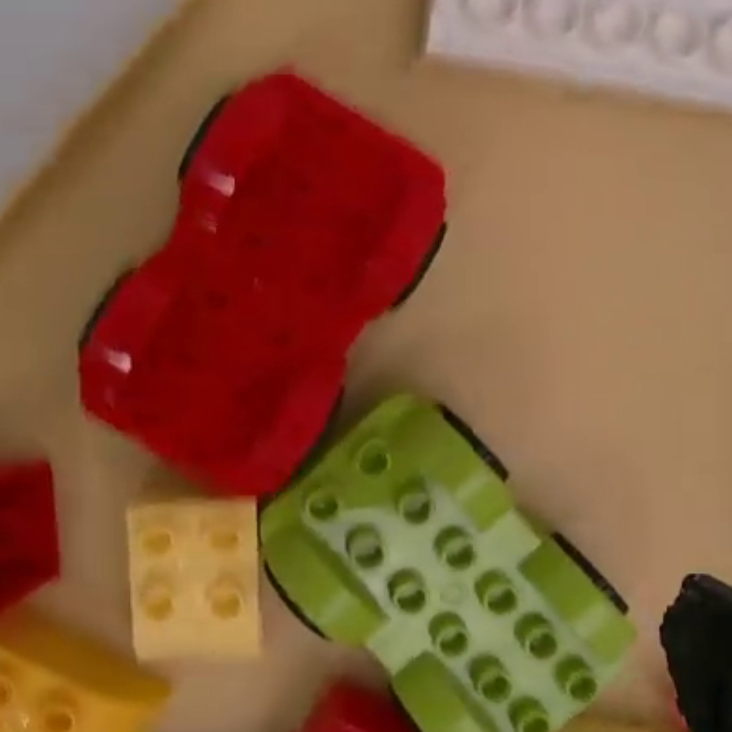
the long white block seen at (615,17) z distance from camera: 18.2 centimeters.
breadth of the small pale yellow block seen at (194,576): 3.3 centimeters.
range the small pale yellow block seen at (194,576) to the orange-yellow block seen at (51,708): 5.0 centimeters.
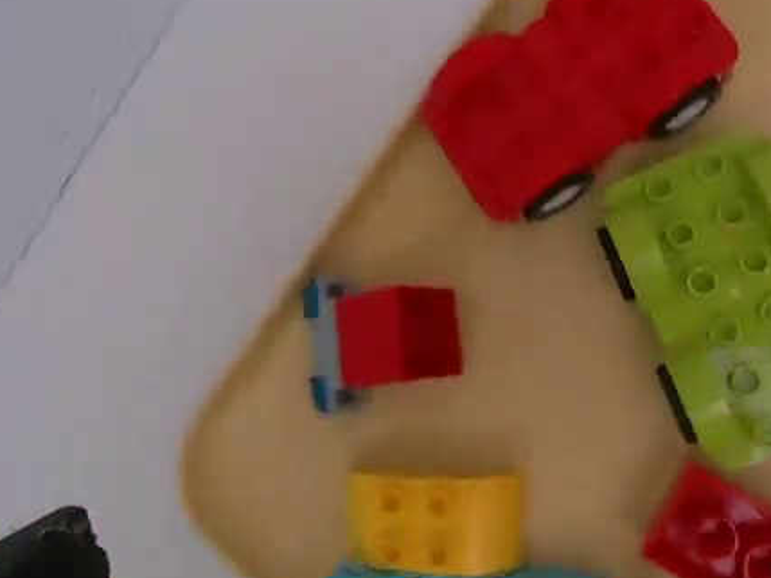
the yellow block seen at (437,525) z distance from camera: 23.9 centimeters.
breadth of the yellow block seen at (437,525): 3.3 centimeters.
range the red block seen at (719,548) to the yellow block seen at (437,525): 9.0 centimeters.
